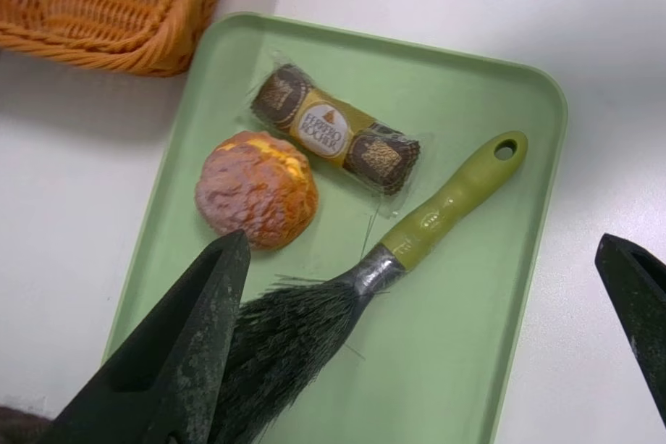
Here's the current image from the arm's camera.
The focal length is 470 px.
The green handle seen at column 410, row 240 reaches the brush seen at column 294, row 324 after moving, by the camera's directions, 0.061 m left, 0.046 m down and 0.055 m back.
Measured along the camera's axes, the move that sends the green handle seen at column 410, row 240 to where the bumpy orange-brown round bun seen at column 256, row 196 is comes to 0.091 m left, 0.025 m up and 0.019 m back.
